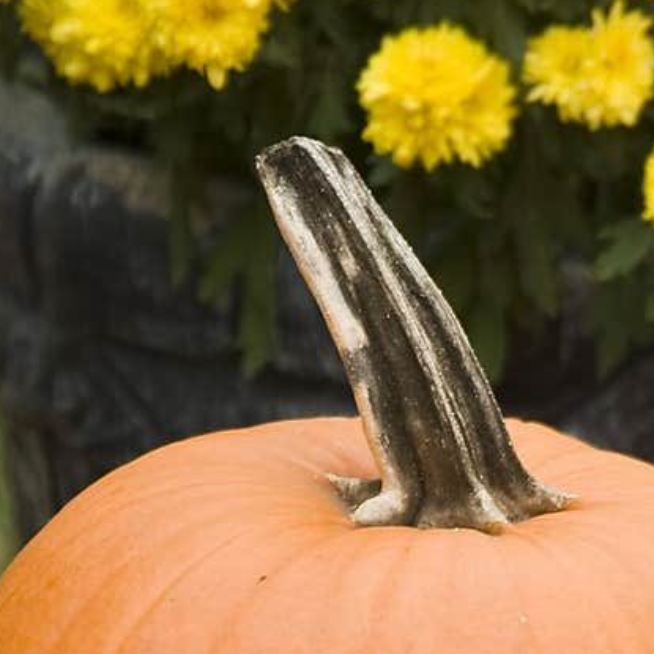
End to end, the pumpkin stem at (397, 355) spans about 4 inches.
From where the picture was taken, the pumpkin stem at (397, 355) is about 35 inches away.
